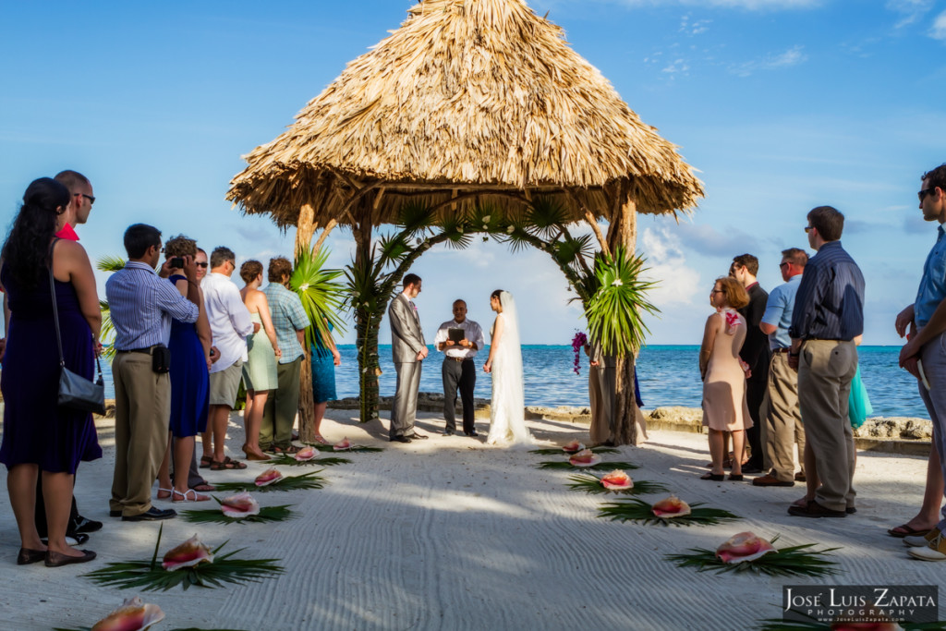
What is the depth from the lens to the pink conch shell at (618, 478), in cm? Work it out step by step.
Opposite edges: (599, 481), (632, 479)
True size across the line of sight ≈ 25.9 cm
Size in the image = √((632 − 599)² + (481 − 479)²) = 33 px
Focal length ≈ 740 px
Depth = focal length × true size / size in the image = 740 × 25.9 / 33 = 580.8 cm
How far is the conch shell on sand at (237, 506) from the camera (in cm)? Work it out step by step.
Opposite edges: (220, 504), (259, 504)
True size across the line of sight ≈ 25.0 cm
Size in the image = 259 − 220 = 39 px
Depth = focal length × true size / size in the image = 740 × 25.0 / 39 = 474.4 cm
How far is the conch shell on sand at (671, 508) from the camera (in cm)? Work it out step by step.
Opposite edges: (651, 511), (689, 505)
True size across the line of sight ≈ 25.2 cm
Size in the image = √((689 − 651)² + (511 − 505)²) = 38 px
Depth = focal length × true size / size in the image = 740 × 25.2 / 38 = 490.7 cm
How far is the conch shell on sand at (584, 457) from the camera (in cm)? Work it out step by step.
Opposite edges: (568, 458), (600, 458)
True size across the line of sight ≈ 30.3 cm
Size in the image = 600 − 568 = 32 px
Depth = focal length × true size / size in the image = 740 × 30.3 / 32 = 700.7 cm
